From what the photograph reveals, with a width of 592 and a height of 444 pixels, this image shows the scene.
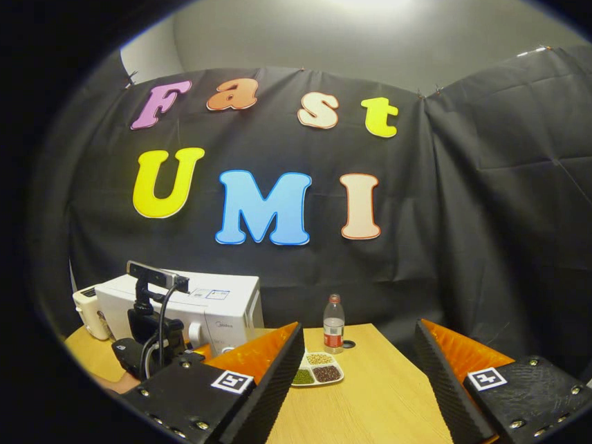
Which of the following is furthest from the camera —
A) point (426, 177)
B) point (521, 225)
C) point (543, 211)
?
point (426, 177)

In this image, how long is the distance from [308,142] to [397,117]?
49.7 cm

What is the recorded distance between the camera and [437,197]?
2.711 ft

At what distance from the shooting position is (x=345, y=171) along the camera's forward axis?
860 millimetres

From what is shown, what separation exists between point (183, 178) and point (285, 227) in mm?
475

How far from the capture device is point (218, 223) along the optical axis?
78.9 centimetres

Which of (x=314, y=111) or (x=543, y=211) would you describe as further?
(x=314, y=111)

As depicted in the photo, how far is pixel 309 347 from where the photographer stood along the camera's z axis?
602 mm

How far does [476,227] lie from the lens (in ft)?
2.110

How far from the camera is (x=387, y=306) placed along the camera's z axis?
31.14 inches

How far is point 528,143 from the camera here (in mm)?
387

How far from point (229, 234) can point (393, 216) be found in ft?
2.156

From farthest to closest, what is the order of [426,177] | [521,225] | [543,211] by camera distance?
[426,177]
[521,225]
[543,211]

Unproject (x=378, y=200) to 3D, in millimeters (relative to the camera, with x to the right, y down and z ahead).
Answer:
(336, -105, 857)

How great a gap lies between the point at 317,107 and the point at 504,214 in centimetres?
92.1

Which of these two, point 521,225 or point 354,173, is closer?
point 521,225

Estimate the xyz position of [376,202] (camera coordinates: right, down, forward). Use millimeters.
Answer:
(326, -95, 856)

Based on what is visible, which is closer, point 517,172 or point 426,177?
point 517,172

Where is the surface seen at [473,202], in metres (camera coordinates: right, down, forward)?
(0.699, -0.100, 0.673)

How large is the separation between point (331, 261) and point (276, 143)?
1.872 ft

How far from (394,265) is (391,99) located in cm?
96.3

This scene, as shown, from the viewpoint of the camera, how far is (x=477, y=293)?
586 millimetres

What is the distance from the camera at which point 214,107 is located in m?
0.833
